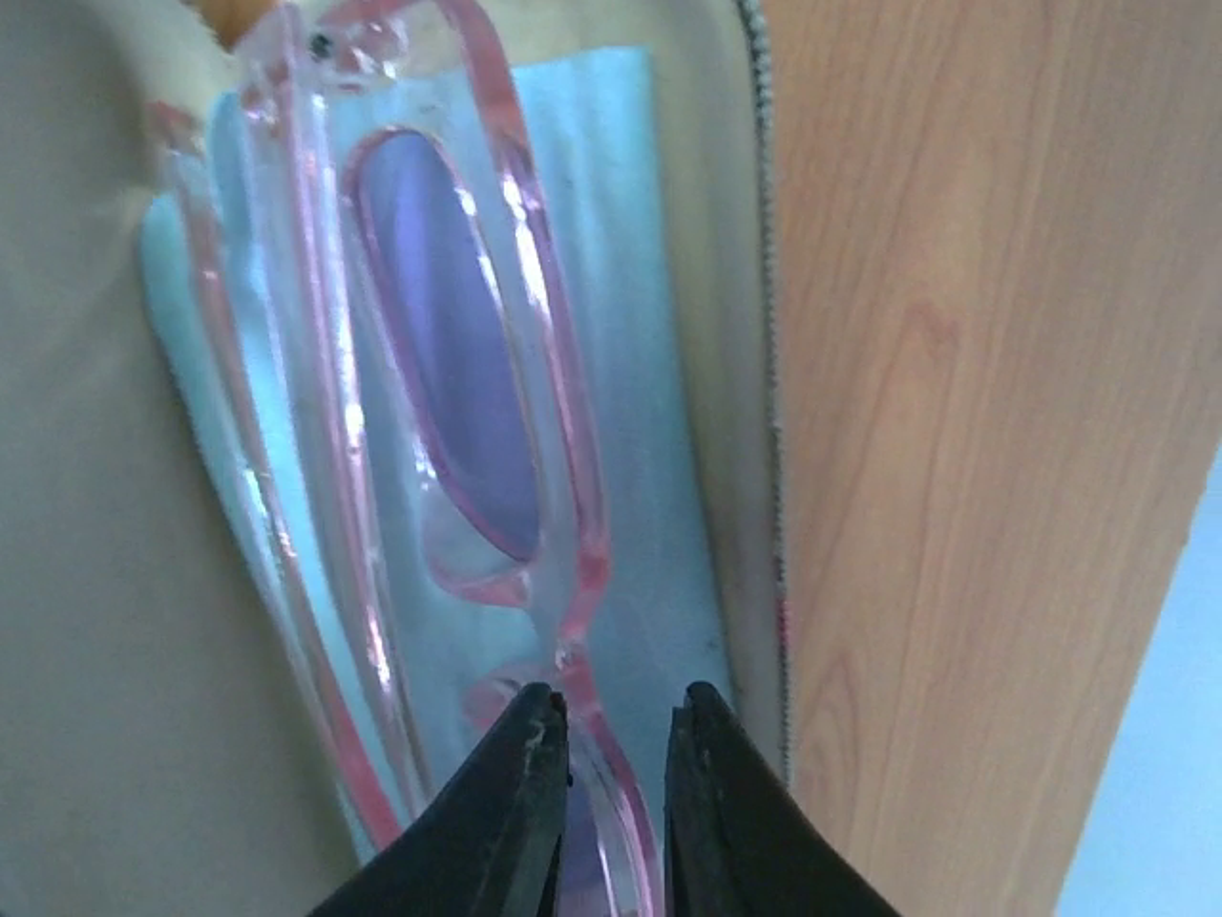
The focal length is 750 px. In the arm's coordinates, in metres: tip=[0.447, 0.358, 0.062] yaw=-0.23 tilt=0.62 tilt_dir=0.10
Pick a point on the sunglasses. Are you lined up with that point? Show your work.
Sunglasses: at (459, 383)
Spot straight below the gripper: (477, 577)
Error right in the image ≈ -0.005 m
Error up in the image ≈ 0.038 m
Image right, in the arm's axes = (cos(yaw), sin(yaw)) = (cos(-0.23), sin(-0.23)) = (0.974, -0.228)
Image up, in the arm's axes = (-sin(yaw), cos(yaw)) = (0.228, 0.974)
Move = error right × image right + error up × image up = -0.005 × (0.974, -0.228) + 0.038 × (0.228, 0.974) = (0.004, 0.038) m
Target = tip + move = (0.447, 0.358) + (0.004, 0.038) = (0.451, 0.396) m
Length of the move = √(0.004² + 0.038²) = 0.038 m
Lined up (within 0.02 m)? 0.038 ≥ 0.02, so no
